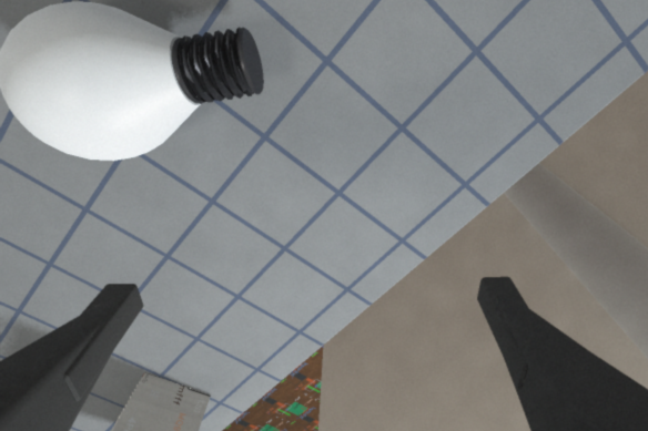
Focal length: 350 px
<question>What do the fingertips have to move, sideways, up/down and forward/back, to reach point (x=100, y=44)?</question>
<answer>Left 7.0 centimeters; up 5.7 centimeters; forward 5.3 centimeters.</answer>
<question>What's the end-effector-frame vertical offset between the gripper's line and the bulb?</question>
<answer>Up 4.7 centimeters.</answer>
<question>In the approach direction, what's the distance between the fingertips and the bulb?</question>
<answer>5.0 centimeters.</answer>
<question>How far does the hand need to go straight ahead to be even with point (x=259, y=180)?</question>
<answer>10.2 centimeters.</answer>
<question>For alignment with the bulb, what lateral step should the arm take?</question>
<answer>Left 6.6 centimeters.</answer>
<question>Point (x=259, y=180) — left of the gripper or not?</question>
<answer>Yes.</answer>
